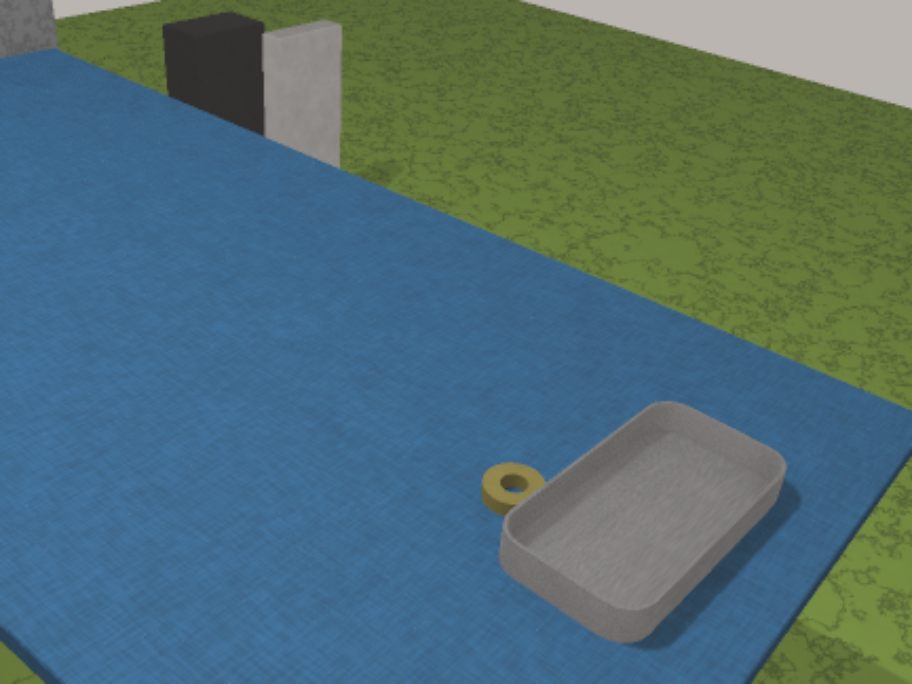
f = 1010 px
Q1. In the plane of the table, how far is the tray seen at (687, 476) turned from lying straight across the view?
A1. 49°

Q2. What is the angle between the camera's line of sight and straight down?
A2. 58°

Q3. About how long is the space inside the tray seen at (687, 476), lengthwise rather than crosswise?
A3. 13 in

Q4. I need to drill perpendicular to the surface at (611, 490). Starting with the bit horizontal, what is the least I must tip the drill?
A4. 90°

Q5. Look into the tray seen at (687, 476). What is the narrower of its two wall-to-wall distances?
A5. 7 in

